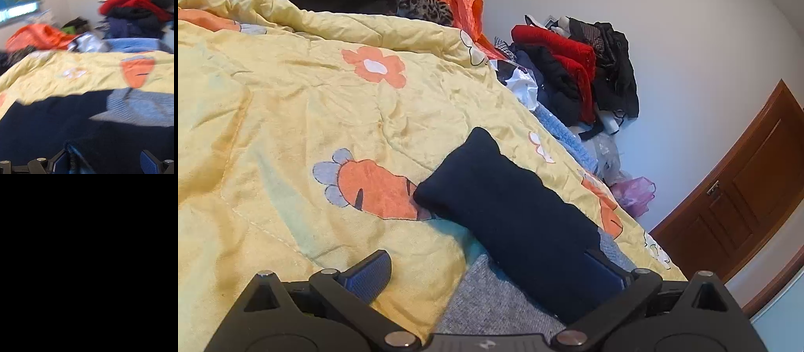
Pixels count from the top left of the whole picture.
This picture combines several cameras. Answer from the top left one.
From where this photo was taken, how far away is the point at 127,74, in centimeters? 36.7
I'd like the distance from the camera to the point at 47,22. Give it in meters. 2.100
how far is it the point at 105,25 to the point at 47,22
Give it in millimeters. 938
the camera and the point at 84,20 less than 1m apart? No.
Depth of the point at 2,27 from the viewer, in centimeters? 194.4
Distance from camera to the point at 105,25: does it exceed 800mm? Yes.
